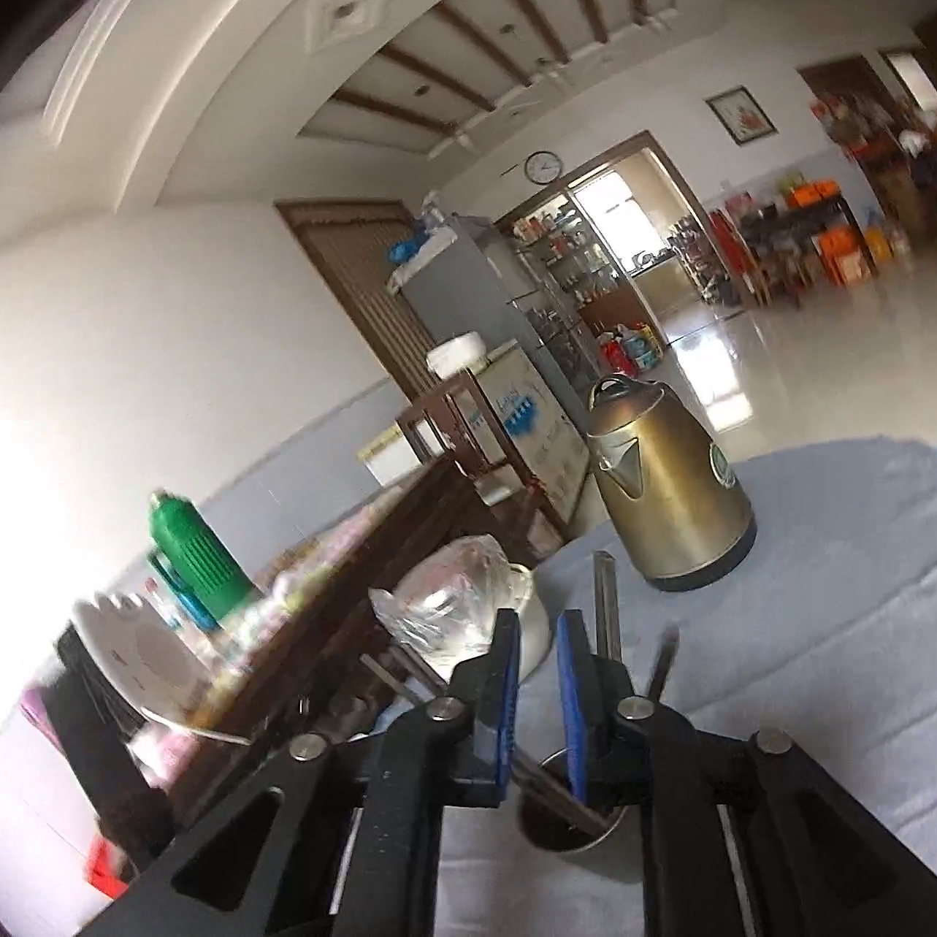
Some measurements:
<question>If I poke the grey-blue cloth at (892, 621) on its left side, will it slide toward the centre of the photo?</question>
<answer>No.</answer>
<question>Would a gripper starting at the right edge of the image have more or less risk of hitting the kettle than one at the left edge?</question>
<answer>More.</answer>
